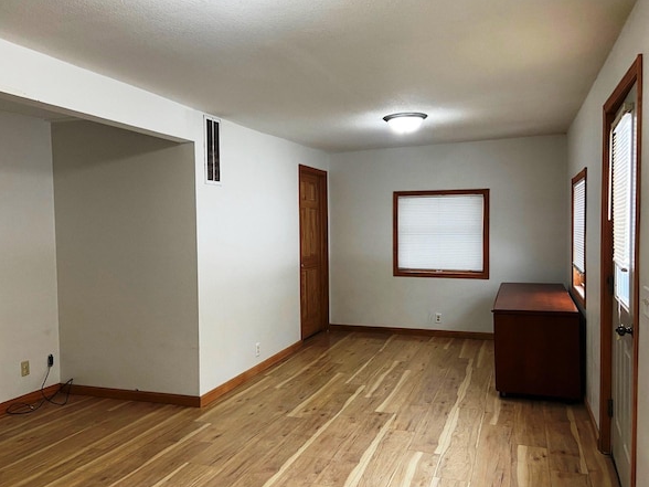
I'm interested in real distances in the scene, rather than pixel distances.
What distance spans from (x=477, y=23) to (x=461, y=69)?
0.75m

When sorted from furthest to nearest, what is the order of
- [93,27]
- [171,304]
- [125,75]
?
[171,304], [125,75], [93,27]

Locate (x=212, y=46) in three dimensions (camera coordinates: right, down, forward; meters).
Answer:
(-0.58, -1.01, 2.69)

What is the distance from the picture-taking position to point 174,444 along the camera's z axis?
3515mm

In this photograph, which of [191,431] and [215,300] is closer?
[191,431]

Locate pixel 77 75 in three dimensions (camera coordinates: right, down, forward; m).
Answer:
(-1.44, -0.98, 3.05)

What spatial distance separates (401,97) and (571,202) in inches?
96.5

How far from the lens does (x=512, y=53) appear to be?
289 cm

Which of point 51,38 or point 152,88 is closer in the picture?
point 51,38

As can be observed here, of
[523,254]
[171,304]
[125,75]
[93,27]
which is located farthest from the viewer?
[523,254]

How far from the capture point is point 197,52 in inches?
110

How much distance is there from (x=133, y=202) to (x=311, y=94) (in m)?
1.80

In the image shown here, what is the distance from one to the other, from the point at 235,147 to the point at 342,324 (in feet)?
10.2

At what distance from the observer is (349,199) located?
22.5 feet

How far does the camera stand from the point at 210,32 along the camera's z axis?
249cm

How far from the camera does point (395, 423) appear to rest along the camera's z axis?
3798 millimetres

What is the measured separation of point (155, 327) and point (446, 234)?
3.68m

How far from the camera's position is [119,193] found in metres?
4.43

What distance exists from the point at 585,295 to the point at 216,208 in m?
3.03

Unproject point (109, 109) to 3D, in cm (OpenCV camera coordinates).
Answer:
(-135, -84, 330)

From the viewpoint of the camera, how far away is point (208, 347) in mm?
4334

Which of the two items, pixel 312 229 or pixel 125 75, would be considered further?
pixel 312 229

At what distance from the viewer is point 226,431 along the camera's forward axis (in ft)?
12.2
